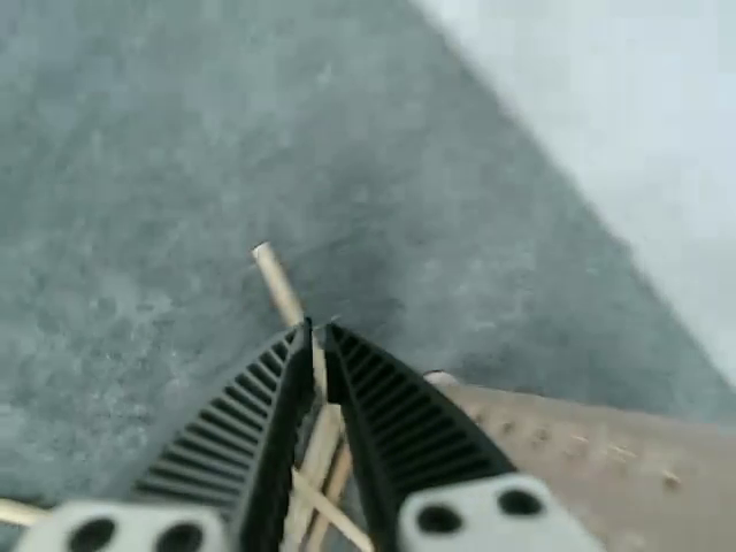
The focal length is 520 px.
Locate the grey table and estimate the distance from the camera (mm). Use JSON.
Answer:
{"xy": [139, 173], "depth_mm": 219}

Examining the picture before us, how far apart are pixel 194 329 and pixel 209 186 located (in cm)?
6.4

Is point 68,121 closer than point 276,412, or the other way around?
point 276,412

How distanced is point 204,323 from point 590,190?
0.871ft

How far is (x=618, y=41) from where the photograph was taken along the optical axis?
10.81 inches

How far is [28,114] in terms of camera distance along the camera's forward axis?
0.663ft

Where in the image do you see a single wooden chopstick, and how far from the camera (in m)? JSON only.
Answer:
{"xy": [277, 289], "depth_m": 0.238}

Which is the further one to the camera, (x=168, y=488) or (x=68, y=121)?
(x=68, y=121)

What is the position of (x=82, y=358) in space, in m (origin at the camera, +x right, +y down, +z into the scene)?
(-0.109, 0.028, 0.199)

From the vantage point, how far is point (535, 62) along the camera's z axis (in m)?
0.302

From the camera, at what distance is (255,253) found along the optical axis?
0.776 feet

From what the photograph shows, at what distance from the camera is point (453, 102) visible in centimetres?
29.7

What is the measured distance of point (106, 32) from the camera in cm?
22.1

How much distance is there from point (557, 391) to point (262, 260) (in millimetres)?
195

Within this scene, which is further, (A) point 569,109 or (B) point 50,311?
(A) point 569,109

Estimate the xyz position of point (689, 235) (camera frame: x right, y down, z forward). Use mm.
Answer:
(209, -32, 339)

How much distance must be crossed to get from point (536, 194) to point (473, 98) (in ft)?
0.232

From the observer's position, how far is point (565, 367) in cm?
31.8

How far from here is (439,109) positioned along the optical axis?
0.293m

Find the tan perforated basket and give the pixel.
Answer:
(598, 461)
